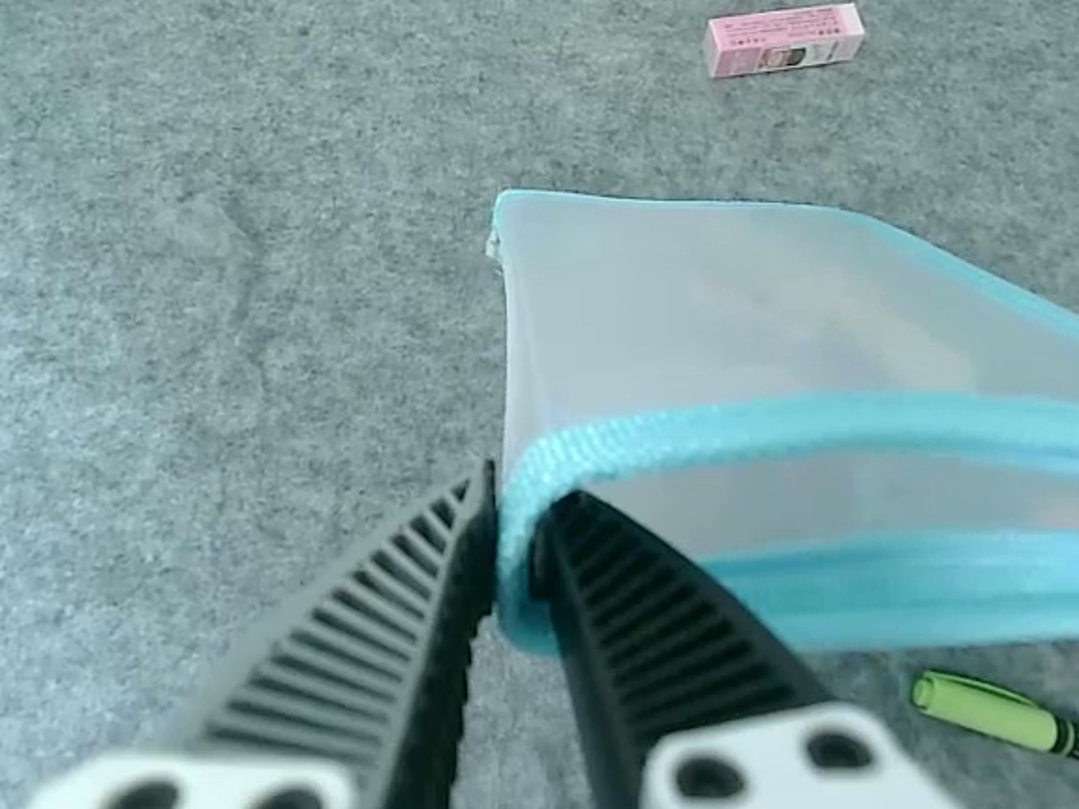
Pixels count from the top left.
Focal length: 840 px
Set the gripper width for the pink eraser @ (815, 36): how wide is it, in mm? About 21 mm.
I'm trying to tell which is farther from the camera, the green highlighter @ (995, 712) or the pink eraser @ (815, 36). My answer is the pink eraser.
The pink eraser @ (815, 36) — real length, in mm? 57 mm, roughly.
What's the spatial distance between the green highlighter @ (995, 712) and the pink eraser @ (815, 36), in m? Roughly 0.229 m.
